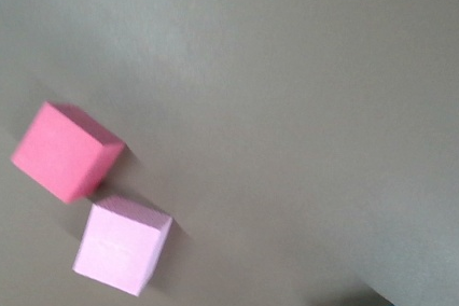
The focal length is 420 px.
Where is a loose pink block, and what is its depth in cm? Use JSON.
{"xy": [122, 245], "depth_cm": 35.2}
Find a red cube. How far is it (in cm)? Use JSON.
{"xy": [66, 152], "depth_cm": 34.1}
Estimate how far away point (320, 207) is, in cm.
39.1
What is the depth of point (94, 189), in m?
0.403
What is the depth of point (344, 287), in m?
0.404
